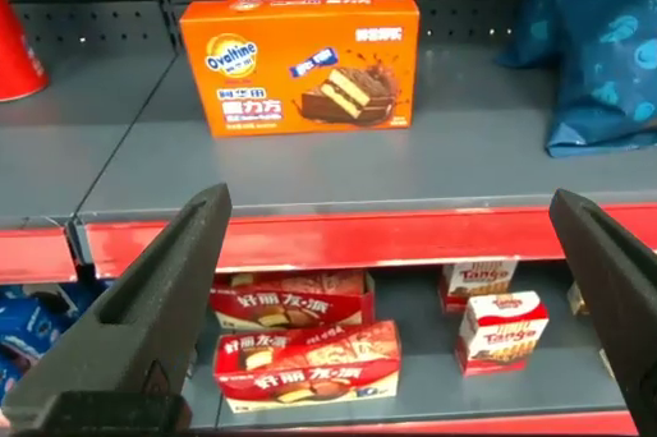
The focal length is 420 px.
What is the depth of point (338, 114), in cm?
37.1
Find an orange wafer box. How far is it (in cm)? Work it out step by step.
Location: (298, 60)
Opposite edges: (192, 69), (416, 62)
Span in the image = sqrt((416 - 192)^2 + (69 - 62)^2) = 224 px
Real span ≈ 17.8 cm
Distance from the camera = focal length * real span / span in the image = 420 * 17.8 / 224 = 33.4 cm
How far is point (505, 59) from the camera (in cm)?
50.3
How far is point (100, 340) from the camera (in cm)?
7.1
